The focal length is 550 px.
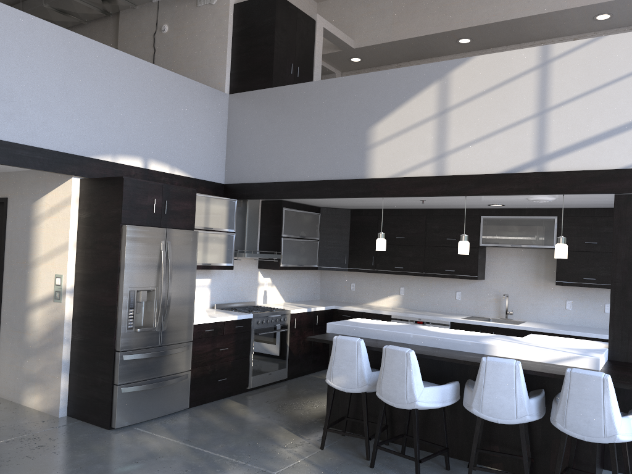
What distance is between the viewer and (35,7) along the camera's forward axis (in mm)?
7879

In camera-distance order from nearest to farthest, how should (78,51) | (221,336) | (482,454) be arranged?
1. (482,454)
2. (78,51)
3. (221,336)

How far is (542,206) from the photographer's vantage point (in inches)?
252

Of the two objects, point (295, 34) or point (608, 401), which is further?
point (295, 34)

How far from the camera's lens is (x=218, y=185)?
6.55 m

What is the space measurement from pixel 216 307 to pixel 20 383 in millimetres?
2150

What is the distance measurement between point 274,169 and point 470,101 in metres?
2.29

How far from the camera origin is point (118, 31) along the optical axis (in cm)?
786

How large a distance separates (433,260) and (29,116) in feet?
16.3

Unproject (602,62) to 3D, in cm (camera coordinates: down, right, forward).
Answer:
(-150, 234, 448)

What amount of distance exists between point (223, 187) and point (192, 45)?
196 centimetres

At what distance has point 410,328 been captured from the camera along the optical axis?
500 cm

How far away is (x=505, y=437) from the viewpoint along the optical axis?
13.8ft

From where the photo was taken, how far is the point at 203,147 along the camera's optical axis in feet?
20.9

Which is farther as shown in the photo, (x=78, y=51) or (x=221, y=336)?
(x=221, y=336)

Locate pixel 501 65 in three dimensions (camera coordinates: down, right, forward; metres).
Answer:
(-1.62, 1.67, 4.92)

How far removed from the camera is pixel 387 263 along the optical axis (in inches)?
301

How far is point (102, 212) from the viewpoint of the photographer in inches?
192

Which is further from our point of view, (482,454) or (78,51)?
(78,51)

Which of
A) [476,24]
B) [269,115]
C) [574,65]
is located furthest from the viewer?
[476,24]

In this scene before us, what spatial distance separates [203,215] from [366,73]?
2.28 m

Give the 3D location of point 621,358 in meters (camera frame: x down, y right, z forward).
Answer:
(0.89, 2.41, 4.31)

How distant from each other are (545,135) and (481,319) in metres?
2.84
